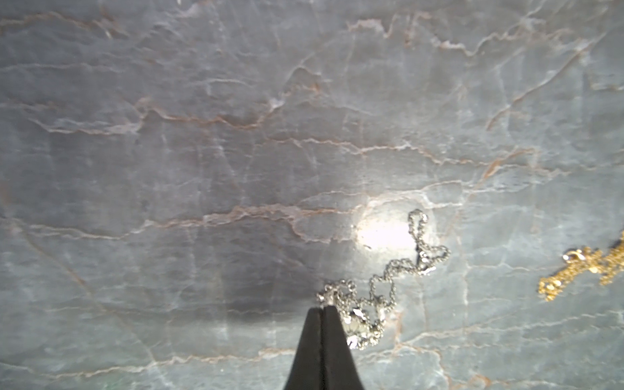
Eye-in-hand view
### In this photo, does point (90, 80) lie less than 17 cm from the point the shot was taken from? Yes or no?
yes

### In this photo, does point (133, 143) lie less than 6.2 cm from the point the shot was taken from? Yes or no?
no

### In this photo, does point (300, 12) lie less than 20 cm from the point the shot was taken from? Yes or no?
yes

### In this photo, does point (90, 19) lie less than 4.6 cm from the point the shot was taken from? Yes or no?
no

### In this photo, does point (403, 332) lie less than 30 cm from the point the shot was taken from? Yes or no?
yes

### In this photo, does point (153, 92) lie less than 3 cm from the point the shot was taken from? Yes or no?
no

